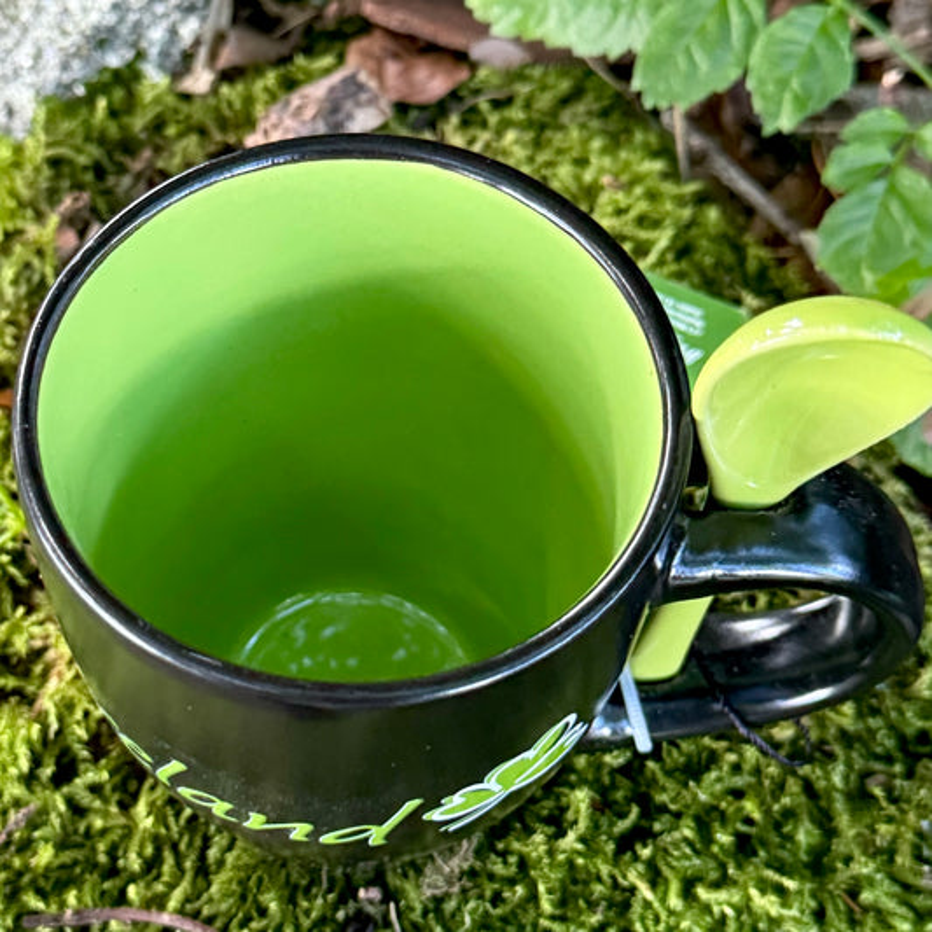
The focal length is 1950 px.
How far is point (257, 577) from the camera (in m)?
0.347
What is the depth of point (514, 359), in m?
0.303
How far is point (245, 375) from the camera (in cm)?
30.8
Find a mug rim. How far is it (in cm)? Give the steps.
Pixel: (359, 689)
Edge pixels: (18, 464), (684, 390)
Size in pixels = √((684 − 18)² + (464 − 390)²) = 670 px
Actual size ≈ 8.7 cm
Depth = focal length × actual size ÷ size in pixels = 1950 × 8.7 ÷ 670 = 25.3 cm
